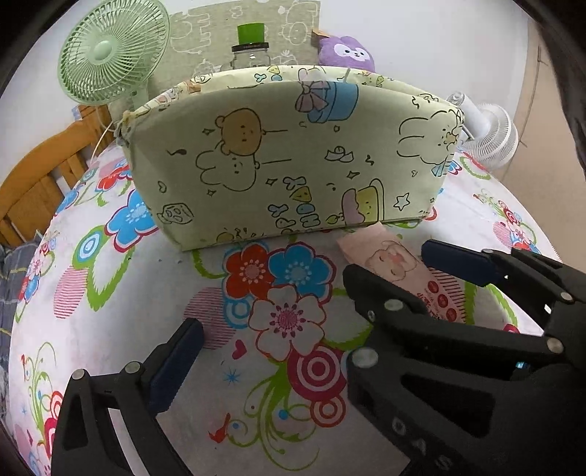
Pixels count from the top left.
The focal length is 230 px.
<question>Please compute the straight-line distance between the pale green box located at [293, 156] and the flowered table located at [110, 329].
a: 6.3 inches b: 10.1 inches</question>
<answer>a: 6.3 inches</answer>
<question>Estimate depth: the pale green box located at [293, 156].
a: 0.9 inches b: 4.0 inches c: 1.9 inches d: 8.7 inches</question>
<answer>b: 4.0 inches</answer>
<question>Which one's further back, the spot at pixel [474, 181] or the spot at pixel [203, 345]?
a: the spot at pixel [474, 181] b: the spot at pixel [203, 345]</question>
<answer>a: the spot at pixel [474, 181]</answer>
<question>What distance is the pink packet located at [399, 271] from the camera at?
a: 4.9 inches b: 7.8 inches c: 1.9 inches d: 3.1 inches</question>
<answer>a: 4.9 inches</answer>
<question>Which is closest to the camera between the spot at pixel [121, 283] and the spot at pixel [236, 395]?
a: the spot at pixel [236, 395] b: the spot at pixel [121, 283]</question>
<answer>a: the spot at pixel [236, 395]</answer>
